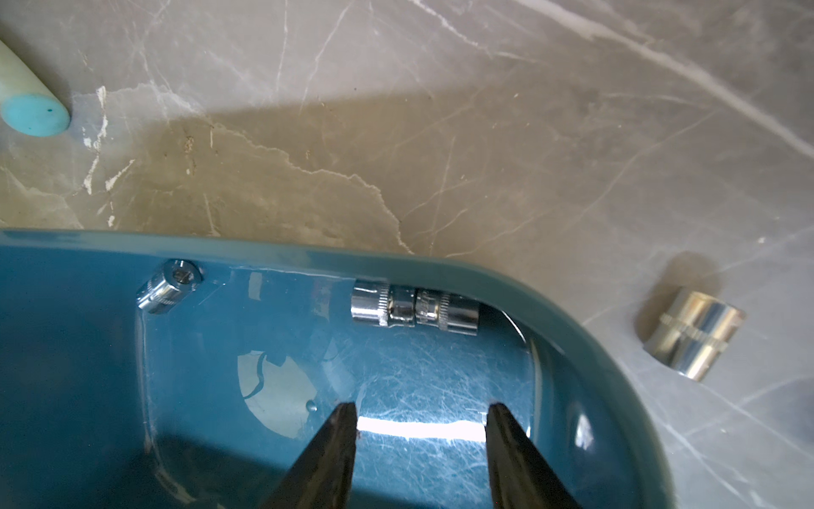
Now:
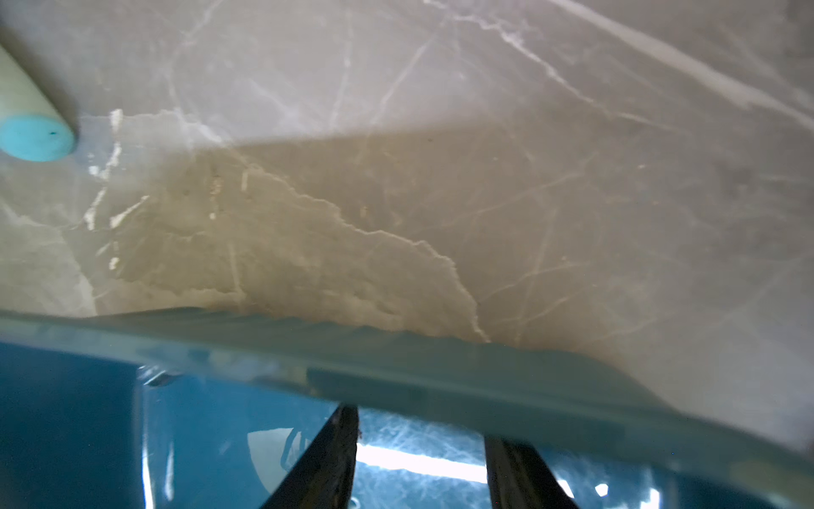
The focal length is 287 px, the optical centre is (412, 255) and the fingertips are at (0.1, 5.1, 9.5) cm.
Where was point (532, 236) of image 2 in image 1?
[437, 161]
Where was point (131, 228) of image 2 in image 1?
[123, 189]
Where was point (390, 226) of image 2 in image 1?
[329, 165]
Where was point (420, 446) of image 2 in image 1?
[361, 356]
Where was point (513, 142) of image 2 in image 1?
[418, 84]
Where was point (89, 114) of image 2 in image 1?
[79, 93]
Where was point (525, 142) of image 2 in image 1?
[428, 83]
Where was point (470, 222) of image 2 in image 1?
[390, 154]
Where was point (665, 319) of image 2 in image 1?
[539, 218]
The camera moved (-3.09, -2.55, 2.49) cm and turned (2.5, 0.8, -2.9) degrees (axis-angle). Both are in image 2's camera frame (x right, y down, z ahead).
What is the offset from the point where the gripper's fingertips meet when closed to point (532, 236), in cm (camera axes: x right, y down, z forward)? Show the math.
In image 1: (437, 161)
Lens distortion: small
Corrected for the turn = (437, 161) rotated by (-2.5, -0.8, 2.9) degrees = (437, 176)
Disparity in x = 437 - 532 = -95 px
Pixels from centre = 437 - 412 = 25 px
Depth = (focal length · move right - pixels from centre · move ahead) / disparity = (287 · (-3.09) - 25 · 2.49) / (-95) = (-886.83 - 62.25) / (-95) = -949.08 / (-95) = 10.0 cm
Right of the camera = (x - centre x) · depth / focal length = (532 - 412) · 10.0 / 287 = 4.2 cm
Down from the camera = (y - centre y) · depth / focal length = (236 - 255) · 10.0 / 287 = -0.7 cm
Offset = (right, down, depth) - fingertips = (4.2, -0.7, 10.0) - (0.1, 5.1, 9.5) = (4.1, -5.8, 0.5) cm
If I closed now, would that point be between the fingertips? no
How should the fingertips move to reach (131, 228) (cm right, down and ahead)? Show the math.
In image 1: (123, 189)
Lens distortion: small
Corrected for the turn = (123, 189) rotated by (-2.5, -0.8, 2.9) degrees = (121, 187)
Disparity in y = 187 - 228 = -41 px
Pixels from centre = 187 - 255 = -68 px
Depth = (focal length · move down - pixels from centre · move ahead) / disparity = (287 · (-2.55) - (-68) · 2.49) / (-41) = (-731.85 - (-169.32)) / (-41) = -562.53 / (-41) = 13.7 cm
Right of the camera = (x - centre x) · depth / focal length = (131 - 412) · 13.7 / 287 = -13.4 cm
Down from the camera = (y - centre y) · depth / focal length = (228 - 255) · 13.7 / 287 = -1.3 cm
Offset = (right, down, depth) - fingertips = (-13.4, -1.3, 13.7) - (0.1, 5.1, 9.5) = (-13.5, -6.4, 4.2) cm
If I closed now, would that point be between the fingertips? no
